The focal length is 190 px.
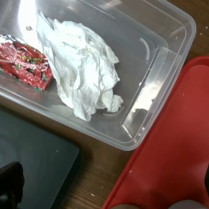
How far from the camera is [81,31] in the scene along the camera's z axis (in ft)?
0.935

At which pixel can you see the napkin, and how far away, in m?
(81,64), 0.266 m

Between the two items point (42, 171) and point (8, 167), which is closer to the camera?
point (8, 167)

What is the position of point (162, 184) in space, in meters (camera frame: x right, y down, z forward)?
(0.110, 0.152, 0.347)

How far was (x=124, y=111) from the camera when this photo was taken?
32.7cm

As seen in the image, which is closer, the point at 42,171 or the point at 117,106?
the point at 117,106

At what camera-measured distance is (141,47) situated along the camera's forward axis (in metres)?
0.319

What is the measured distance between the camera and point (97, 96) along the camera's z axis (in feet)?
0.934

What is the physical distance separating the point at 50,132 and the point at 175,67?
0.745ft

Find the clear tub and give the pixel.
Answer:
(162, 52)

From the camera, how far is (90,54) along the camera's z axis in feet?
0.874

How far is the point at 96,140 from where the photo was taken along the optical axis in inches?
13.23

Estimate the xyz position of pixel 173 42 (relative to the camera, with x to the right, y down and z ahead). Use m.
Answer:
(0.103, -0.091, 0.272)

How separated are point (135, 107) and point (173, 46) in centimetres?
11.8

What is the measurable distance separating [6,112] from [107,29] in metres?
0.217

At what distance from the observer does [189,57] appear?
32.9 cm

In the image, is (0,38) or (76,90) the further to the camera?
(0,38)

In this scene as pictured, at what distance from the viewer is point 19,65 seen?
0.999ft

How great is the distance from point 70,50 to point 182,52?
17.0 centimetres
